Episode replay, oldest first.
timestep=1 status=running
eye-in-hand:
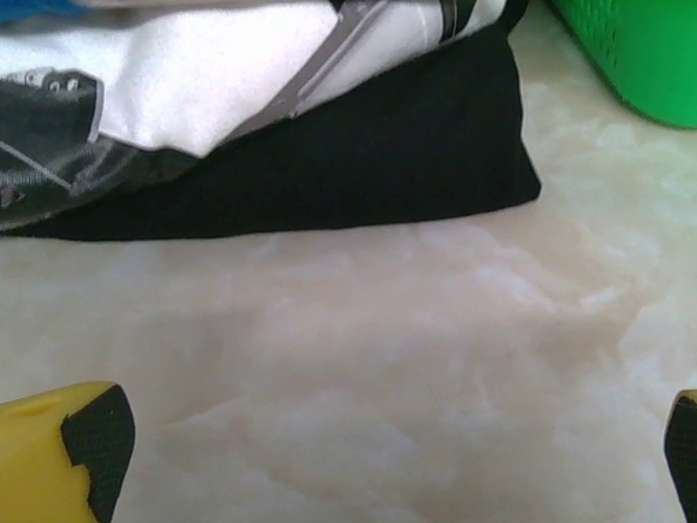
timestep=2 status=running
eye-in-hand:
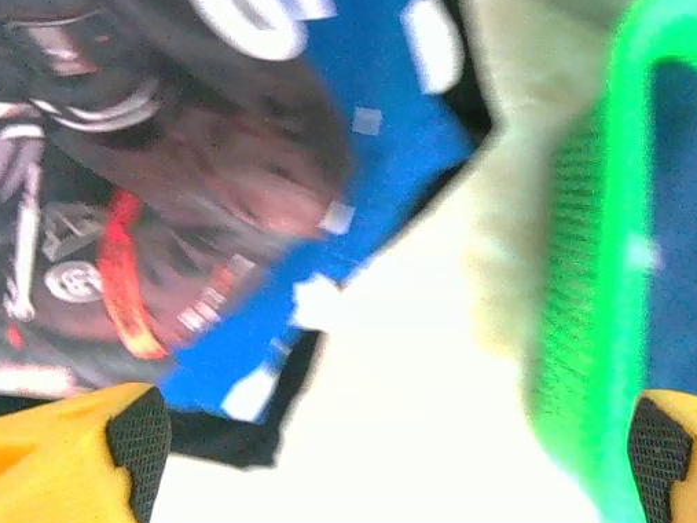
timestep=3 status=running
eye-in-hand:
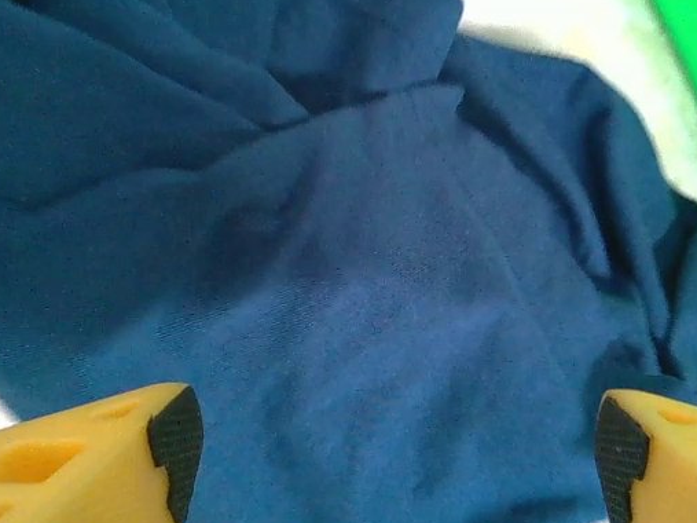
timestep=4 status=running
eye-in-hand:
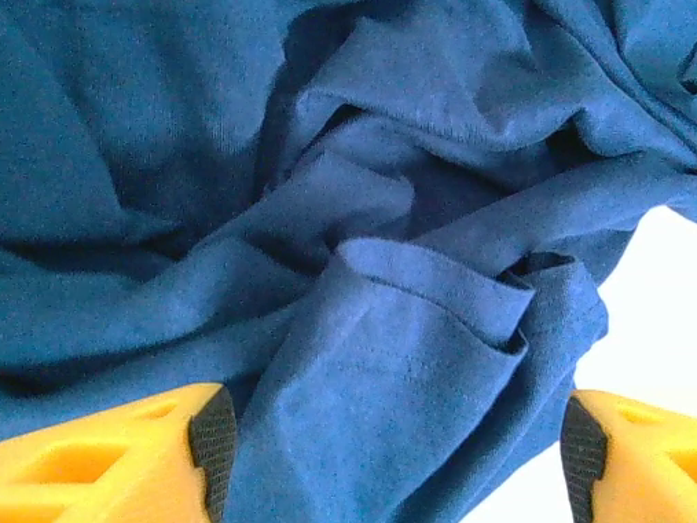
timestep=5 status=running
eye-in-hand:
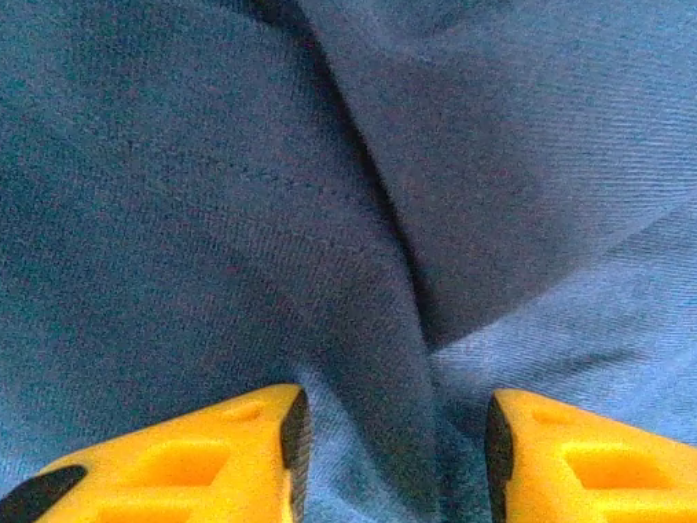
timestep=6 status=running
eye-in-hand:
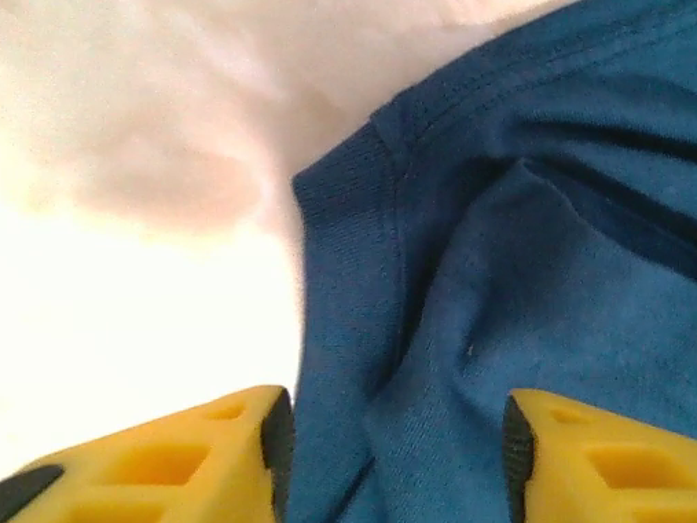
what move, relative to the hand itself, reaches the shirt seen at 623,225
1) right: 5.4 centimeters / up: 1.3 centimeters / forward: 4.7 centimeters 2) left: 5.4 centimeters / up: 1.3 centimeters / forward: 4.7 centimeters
1) right: 5.4 centimeters / up: 1.3 centimeters / forward: 4.7 centimeters
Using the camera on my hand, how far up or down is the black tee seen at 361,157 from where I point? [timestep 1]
up: 0.6 centimeters
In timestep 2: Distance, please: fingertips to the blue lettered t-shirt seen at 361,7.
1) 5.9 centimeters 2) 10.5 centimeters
2) 10.5 centimeters
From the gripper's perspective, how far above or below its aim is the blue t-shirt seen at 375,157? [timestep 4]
up: 0.9 centimeters
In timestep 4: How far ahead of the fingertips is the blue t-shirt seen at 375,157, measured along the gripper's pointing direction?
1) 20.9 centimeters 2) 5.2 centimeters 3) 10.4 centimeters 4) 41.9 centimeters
3) 10.4 centimeters
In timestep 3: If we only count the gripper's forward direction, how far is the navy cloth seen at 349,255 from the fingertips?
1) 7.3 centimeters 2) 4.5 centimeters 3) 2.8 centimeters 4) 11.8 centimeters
1) 7.3 centimeters
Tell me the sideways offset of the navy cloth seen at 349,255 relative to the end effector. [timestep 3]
left: 1.5 centimeters
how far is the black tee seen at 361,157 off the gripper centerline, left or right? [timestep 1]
left: 1.3 centimeters
